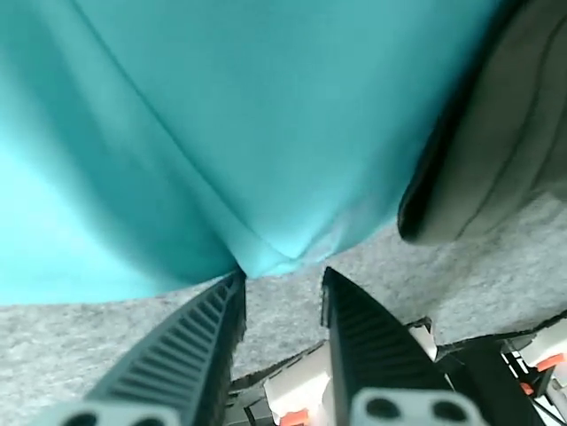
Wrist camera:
[request] Along the viewing direction, how far away is the spot at pixel (x=377, y=169)? Measure in cm. No need to be exact. Number only.
[reply] 12
[request] How far away does the spot at pixel (x=359, y=192) sit from the point where this was shot? Measure in cm. No need to be exact. Number only.
[reply] 12
[request] depth of the teal shirt @ (x=222, y=132)
Measure in cm. No need to be exact. Number only.
[reply] 10
[request] For the spot at pixel (x=263, y=366) and the spot at pixel (x=267, y=265), whose distance to the camera is larger?
[reply] spot at pixel (x=263, y=366)
[request] If you measured from the camera, would the spot at pixel (x=164, y=308) or the spot at pixel (x=477, y=256) be closer?
[reply] spot at pixel (x=164, y=308)
